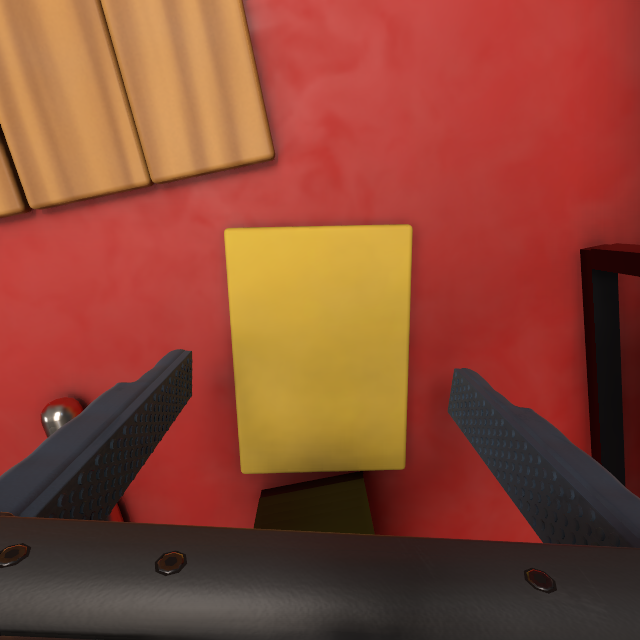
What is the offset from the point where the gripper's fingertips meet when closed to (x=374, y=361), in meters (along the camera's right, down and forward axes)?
(0.032, -0.005, 0.050)

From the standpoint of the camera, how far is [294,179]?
0.775ft

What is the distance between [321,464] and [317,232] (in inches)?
5.89

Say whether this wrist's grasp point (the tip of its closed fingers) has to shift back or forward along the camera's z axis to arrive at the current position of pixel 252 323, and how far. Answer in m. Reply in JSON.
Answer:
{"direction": "forward", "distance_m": 0.043}

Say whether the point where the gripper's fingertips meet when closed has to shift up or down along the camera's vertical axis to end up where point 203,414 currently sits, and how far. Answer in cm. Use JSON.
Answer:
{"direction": "down", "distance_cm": 3.1}

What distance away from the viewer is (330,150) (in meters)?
0.233

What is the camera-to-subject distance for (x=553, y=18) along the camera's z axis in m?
0.220

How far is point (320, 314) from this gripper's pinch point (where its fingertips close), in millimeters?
55

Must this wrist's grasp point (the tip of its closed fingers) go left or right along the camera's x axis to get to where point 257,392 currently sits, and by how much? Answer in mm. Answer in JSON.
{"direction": "left", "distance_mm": 41}

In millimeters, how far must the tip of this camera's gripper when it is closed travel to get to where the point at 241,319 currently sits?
72

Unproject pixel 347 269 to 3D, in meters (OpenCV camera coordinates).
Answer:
(0.016, -0.030, 0.243)

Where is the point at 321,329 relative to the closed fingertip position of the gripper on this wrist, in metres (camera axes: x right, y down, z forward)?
(-0.001, -0.025, 0.045)

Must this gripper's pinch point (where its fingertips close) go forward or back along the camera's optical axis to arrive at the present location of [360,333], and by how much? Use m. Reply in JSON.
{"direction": "forward", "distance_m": 0.046}

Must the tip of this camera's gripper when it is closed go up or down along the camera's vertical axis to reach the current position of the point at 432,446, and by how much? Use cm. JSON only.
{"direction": "down", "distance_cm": 5.4}

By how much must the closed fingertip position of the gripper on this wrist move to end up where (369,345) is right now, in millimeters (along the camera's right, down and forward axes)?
(29, -15, 47)

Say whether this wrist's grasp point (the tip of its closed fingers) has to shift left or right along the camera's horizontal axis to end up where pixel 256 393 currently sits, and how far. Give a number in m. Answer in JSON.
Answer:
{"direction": "left", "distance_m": 0.041}

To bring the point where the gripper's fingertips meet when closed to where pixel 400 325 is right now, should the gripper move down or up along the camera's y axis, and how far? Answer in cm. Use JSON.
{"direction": "up", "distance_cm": 2.8}

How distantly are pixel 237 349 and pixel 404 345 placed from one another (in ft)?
0.337

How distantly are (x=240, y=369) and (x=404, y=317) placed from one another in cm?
10.6

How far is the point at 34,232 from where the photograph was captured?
0.240 m
